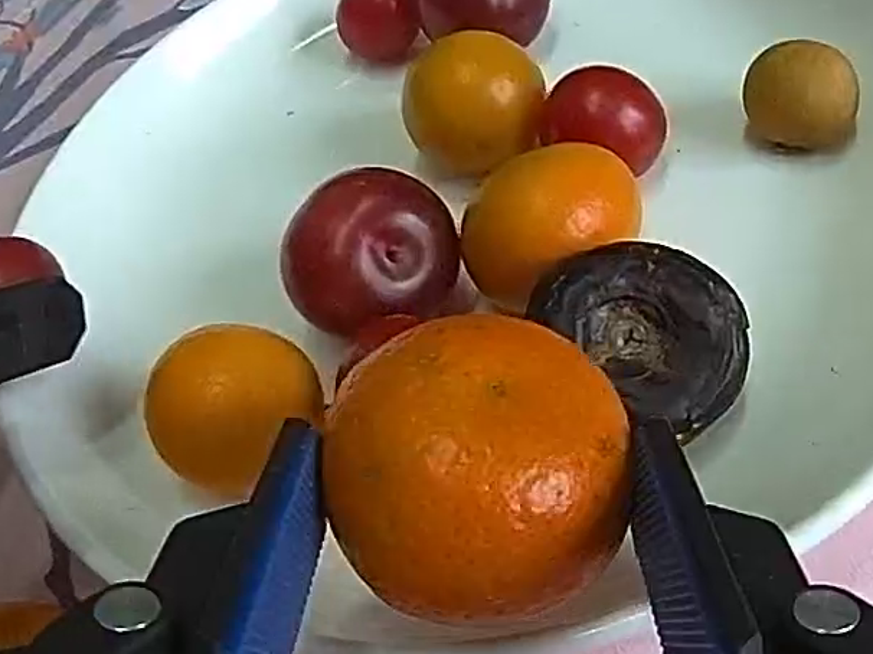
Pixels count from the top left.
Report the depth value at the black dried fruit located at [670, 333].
around 158 millimeters
